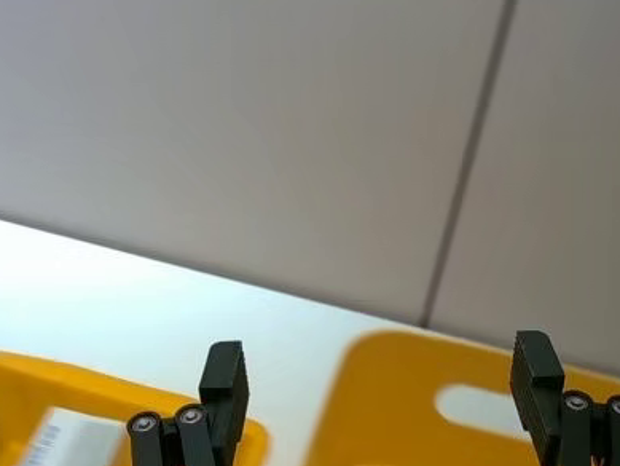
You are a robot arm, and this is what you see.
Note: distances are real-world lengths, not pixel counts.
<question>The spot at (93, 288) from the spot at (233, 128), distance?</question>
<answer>~176 mm</answer>
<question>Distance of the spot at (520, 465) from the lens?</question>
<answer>~357 mm</answer>
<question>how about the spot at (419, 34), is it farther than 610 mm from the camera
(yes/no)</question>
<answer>no</answer>
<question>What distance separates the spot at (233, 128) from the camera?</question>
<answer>~481 mm</answer>
